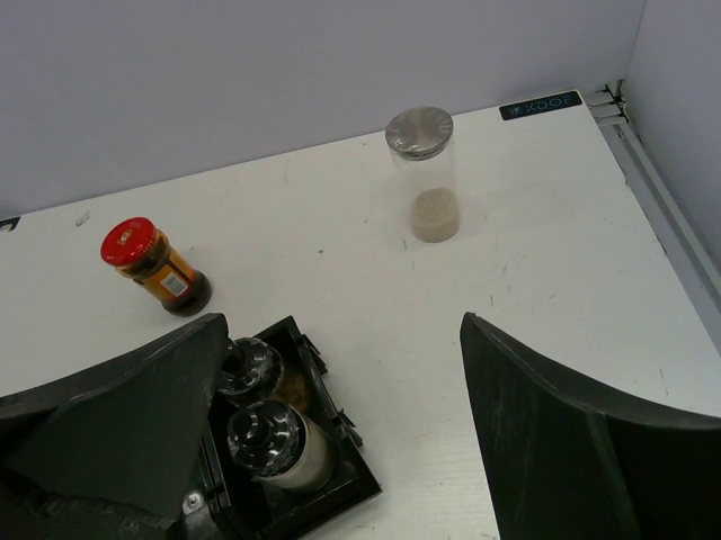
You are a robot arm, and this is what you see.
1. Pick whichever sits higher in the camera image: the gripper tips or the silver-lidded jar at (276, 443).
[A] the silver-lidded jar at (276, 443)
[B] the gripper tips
B
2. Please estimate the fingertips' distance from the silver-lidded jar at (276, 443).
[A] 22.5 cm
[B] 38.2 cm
A
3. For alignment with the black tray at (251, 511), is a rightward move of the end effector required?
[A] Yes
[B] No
B
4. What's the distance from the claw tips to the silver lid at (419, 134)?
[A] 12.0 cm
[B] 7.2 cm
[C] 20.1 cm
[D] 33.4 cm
D
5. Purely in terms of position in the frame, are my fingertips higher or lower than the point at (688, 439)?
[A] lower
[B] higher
B
